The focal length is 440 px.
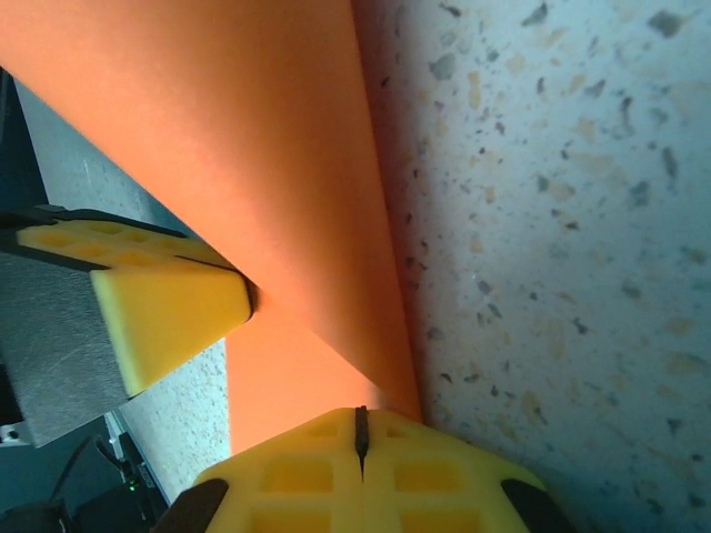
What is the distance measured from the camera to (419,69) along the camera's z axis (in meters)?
0.066

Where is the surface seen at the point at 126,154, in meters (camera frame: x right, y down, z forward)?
(-0.040, -0.020, 0.074)

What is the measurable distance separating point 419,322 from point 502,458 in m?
0.026

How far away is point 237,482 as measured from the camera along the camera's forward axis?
0.201 feet

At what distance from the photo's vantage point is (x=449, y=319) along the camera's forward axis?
74mm

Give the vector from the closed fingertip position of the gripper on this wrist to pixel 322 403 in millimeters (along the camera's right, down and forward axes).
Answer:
(-10, -2, 14)

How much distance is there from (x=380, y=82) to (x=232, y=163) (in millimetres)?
28

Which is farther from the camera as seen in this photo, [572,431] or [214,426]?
[214,426]

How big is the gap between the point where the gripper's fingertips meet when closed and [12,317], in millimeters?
92

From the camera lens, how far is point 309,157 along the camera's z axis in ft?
0.217

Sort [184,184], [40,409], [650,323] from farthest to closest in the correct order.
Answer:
[40,409] → [184,184] → [650,323]

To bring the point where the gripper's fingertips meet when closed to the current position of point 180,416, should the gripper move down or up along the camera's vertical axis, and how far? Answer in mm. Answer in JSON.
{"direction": "down", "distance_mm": 54}

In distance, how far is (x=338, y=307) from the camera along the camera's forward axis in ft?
0.243

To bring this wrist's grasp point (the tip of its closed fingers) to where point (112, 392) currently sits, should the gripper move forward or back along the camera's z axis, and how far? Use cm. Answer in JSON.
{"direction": "forward", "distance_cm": 2.0}

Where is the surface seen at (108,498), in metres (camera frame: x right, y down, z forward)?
(-0.254, 0.232, 0.440)

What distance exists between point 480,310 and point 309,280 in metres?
0.028

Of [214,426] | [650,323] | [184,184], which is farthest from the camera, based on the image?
[214,426]

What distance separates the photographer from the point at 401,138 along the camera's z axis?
72 millimetres

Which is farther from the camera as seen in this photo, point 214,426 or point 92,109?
point 214,426

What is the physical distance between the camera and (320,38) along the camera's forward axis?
63 millimetres

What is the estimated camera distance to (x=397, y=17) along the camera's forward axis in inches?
2.62

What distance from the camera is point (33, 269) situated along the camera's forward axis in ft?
0.339

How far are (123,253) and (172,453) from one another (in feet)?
0.832

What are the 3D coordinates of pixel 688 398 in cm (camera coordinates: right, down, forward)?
(3.8, 1.4, 4.9)

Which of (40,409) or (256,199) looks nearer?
(256,199)

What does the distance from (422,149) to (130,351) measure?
8.8 cm
